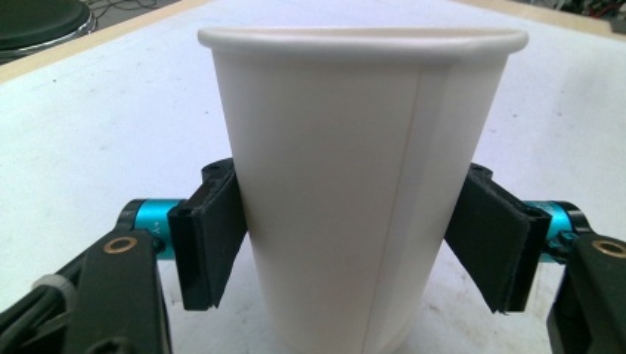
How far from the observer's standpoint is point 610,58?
28.1 centimetres

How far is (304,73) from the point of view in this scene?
52mm

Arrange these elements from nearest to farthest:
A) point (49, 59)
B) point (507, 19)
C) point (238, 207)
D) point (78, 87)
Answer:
point (238, 207)
point (78, 87)
point (49, 59)
point (507, 19)

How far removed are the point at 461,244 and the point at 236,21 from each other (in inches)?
11.65

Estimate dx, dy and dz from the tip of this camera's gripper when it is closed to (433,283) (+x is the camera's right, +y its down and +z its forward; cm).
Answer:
(4.0, 3.8, 2.0)

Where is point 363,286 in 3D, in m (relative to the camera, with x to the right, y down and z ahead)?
(0.013, 0.027, 0.078)

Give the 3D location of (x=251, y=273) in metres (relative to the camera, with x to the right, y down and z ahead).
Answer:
(-0.025, 0.041, 0.133)

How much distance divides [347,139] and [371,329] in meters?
0.06

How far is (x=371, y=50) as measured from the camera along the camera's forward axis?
4.8cm

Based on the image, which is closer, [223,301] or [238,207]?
[238,207]

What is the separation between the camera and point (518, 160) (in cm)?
18.6

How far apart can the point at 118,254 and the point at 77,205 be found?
118mm

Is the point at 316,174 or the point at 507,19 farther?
the point at 507,19

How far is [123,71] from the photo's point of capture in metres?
0.24

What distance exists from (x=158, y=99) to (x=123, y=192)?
82mm

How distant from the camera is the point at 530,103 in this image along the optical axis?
0.23 metres

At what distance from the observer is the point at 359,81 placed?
0.05 metres

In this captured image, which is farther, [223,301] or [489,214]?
[223,301]

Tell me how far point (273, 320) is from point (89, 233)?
0.317ft

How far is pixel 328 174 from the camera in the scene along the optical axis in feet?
0.20

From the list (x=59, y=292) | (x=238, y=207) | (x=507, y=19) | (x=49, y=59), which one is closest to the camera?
(x=59, y=292)

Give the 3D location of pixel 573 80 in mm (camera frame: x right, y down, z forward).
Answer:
(209, -76, 253)

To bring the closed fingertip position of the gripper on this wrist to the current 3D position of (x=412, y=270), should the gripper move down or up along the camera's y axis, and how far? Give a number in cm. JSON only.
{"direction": "down", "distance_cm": 1.8}

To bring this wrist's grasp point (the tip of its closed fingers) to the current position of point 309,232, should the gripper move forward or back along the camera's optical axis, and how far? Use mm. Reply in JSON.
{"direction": "back", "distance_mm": 42}

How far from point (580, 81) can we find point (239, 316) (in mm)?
301

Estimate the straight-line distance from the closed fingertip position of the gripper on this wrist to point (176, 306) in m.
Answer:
0.08

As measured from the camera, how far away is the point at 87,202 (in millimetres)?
154
